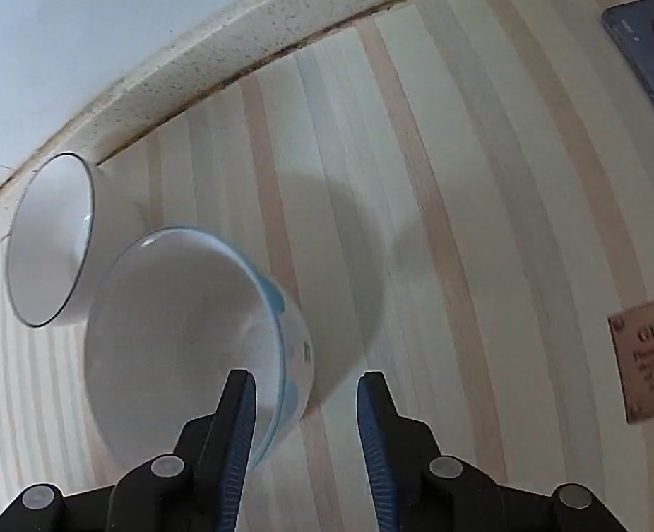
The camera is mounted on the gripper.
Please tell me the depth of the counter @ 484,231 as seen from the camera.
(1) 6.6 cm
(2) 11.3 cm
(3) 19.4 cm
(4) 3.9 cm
3
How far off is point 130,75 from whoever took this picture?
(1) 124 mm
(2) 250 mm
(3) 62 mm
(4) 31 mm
2
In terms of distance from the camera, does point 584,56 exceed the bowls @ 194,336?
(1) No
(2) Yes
1
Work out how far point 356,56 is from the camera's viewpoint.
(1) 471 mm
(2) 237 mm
2
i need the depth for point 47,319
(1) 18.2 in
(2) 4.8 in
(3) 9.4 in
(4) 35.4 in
3
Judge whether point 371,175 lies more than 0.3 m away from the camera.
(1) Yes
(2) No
2
